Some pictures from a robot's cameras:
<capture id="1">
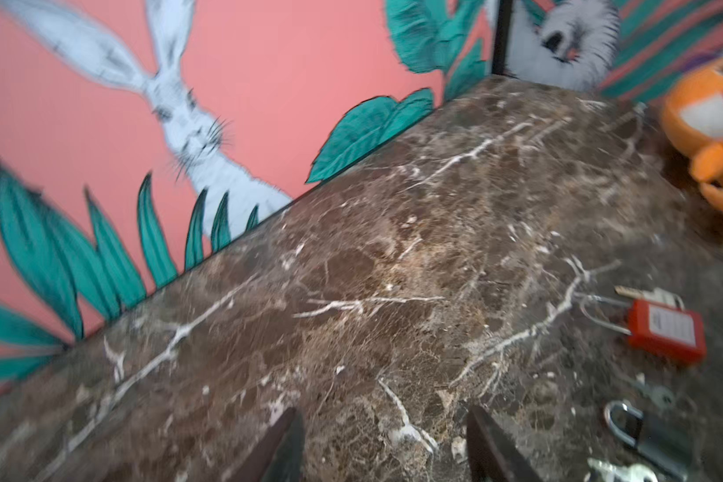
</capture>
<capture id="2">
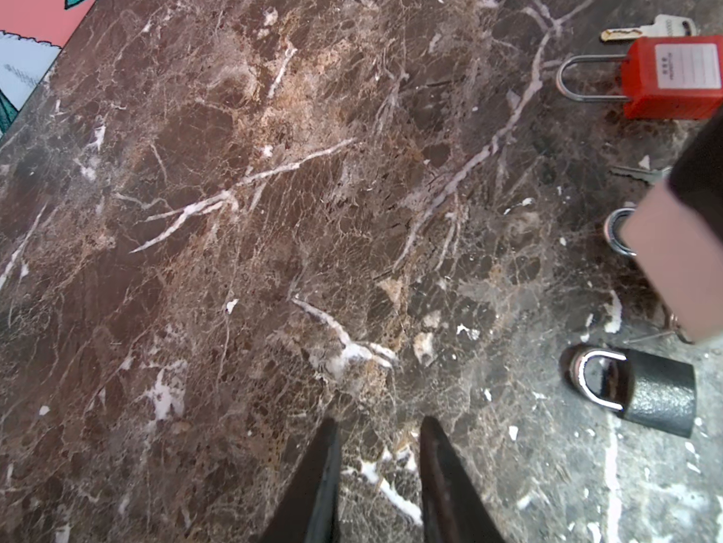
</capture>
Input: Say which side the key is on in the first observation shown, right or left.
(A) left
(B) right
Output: B
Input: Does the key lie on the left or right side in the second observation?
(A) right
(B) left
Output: A
